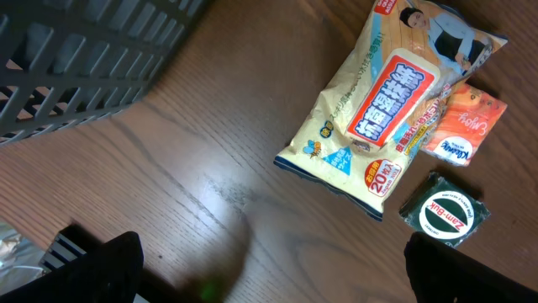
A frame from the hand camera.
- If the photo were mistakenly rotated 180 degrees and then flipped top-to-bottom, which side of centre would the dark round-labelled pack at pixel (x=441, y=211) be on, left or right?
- left
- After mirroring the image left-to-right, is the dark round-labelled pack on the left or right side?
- left
